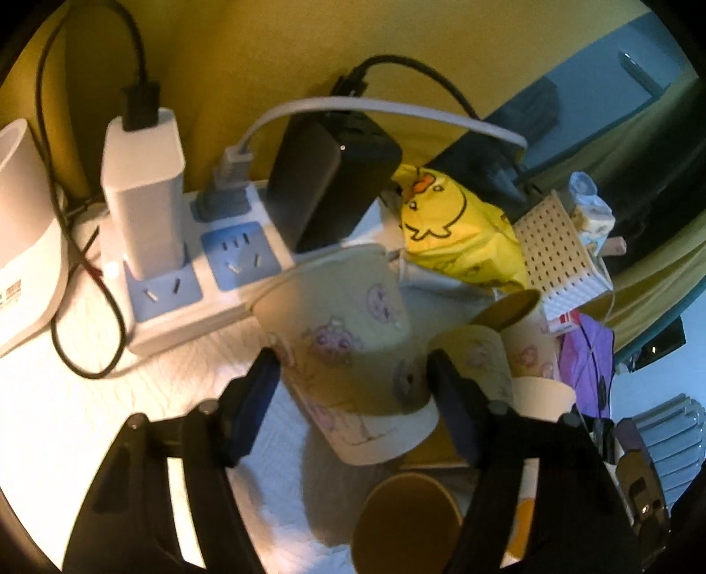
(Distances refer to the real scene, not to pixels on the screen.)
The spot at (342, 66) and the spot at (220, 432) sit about 13.5 centimetres from each other.
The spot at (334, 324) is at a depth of 9.2 centimetres.
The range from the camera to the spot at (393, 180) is 18.8 centimetres.
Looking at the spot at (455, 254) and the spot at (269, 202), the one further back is the spot at (455, 254).
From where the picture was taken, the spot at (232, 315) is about 12.1 centimetres away.
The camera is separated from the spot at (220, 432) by 6.5 centimetres.
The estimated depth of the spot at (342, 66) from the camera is 7.9 centimetres.
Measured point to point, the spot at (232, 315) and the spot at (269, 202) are 6.2 centimetres apart.
